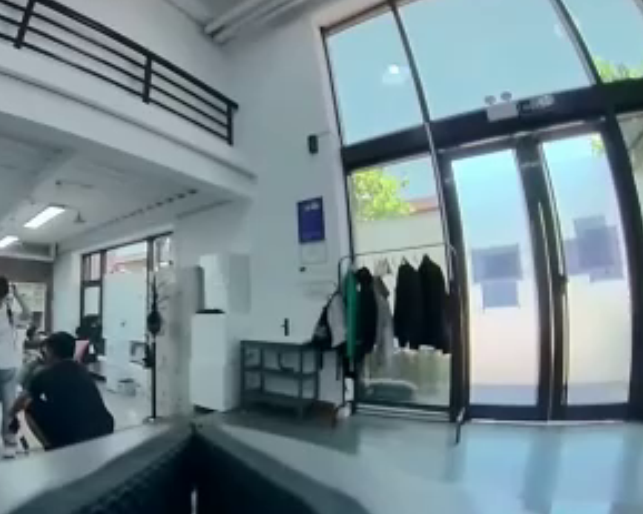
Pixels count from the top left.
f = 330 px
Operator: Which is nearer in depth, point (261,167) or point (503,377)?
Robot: point (503,377)
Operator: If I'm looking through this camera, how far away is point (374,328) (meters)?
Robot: 2.9
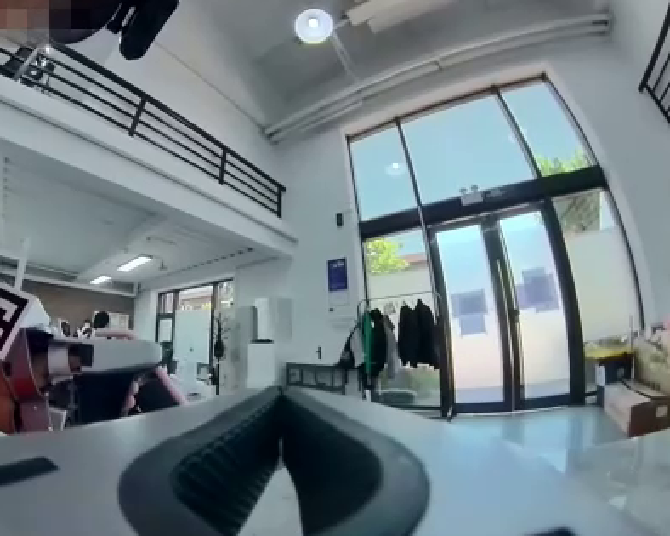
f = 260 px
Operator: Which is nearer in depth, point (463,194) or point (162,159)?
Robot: point (162,159)
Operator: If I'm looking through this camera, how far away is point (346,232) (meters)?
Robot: 3.6
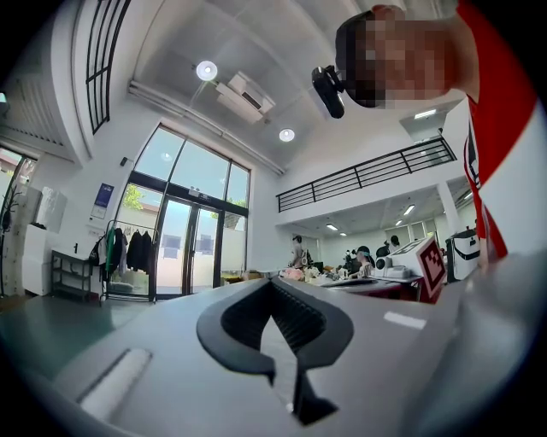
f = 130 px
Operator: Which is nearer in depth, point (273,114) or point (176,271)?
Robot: point (176,271)
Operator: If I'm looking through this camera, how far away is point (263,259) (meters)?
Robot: 4.0
